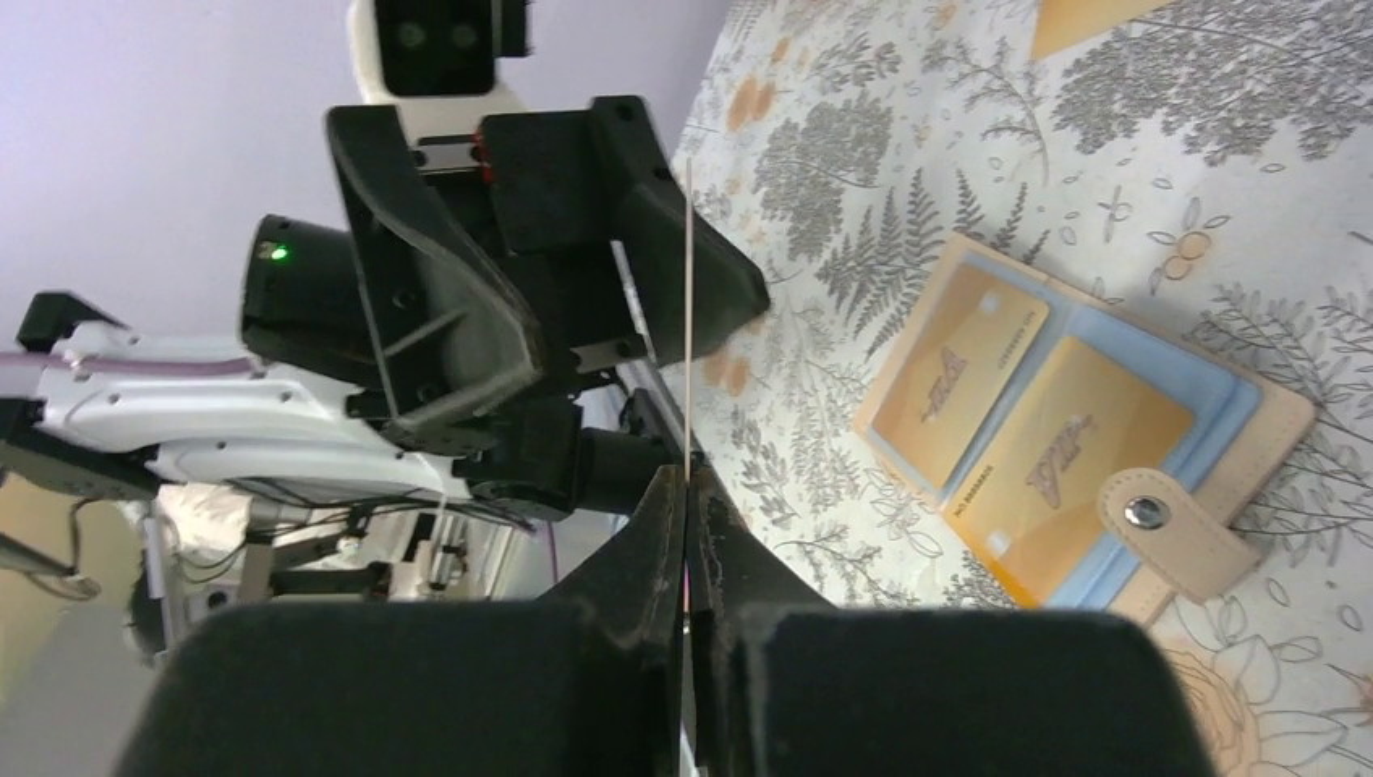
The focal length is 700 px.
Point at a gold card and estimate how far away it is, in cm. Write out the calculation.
Location: (988, 314)
Edge pixels: (902, 457), (1007, 282)
Size in the image = sqrt((1007 - 902)**2 + (457 - 282)**2) = 204 px
Real size ~ 8.6 cm
Depth = focal length * real size / size in the image = 700 * 8.6 / 204 = 29.5 cm
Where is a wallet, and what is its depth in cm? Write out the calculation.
Location: (1079, 436)
Edge pixels: (1007, 591), (1136, 321)
Size in the image = sqrt((1136 - 1007)**2 + (591 - 321)**2) = 299 px
Real size ~ 10.2 cm
Depth = focal length * real size / size in the image = 700 * 10.2 / 299 = 23.9 cm
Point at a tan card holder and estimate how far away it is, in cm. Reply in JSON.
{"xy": [1169, 522], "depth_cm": 18.3}
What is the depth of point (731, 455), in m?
0.46
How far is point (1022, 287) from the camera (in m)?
0.27
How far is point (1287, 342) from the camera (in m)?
0.20
